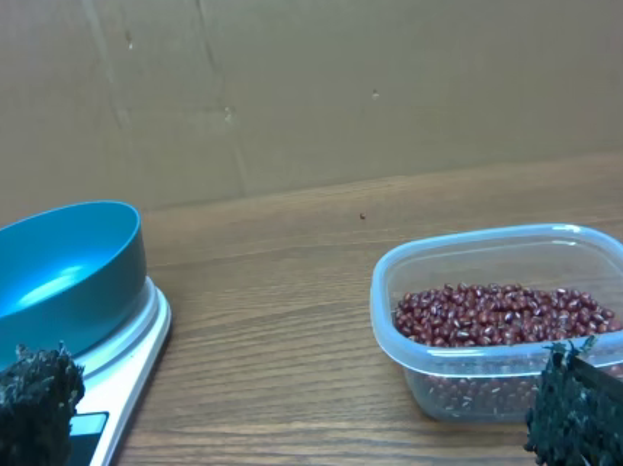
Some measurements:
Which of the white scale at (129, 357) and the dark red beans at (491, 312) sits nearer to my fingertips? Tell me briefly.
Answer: The dark red beans are the closer one.
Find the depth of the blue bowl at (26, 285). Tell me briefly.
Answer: That's 41.6 centimeters.
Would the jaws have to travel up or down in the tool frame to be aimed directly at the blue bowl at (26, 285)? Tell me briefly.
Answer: Move down.
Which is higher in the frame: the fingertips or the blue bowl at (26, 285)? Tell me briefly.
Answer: The blue bowl at (26, 285) is higher in the frame.
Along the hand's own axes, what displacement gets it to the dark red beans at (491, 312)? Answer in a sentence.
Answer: It's 11.2 centimeters to the right, 11.7 centimeters down and 17.3 centimeters forward in the gripper's frame.
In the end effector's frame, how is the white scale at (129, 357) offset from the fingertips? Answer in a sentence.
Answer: Move 14.0 centimeters to the left, 18.2 centimeters down and 20.1 centimeters forward.
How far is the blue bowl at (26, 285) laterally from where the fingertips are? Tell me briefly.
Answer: Approximately 25.7 centimeters to the left.
